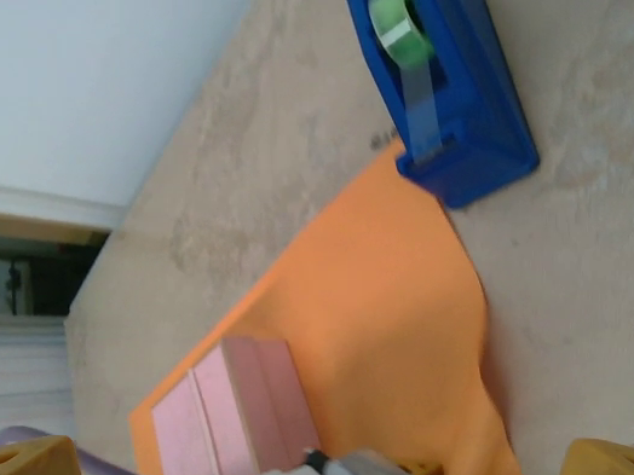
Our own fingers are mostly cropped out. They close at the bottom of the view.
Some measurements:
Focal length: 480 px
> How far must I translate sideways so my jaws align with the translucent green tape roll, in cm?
Right: 5cm.
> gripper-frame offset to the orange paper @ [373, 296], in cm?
Right: 4cm, down: 9cm and forward: 25cm.
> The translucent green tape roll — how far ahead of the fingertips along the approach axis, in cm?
22cm.
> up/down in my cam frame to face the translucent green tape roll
Up.
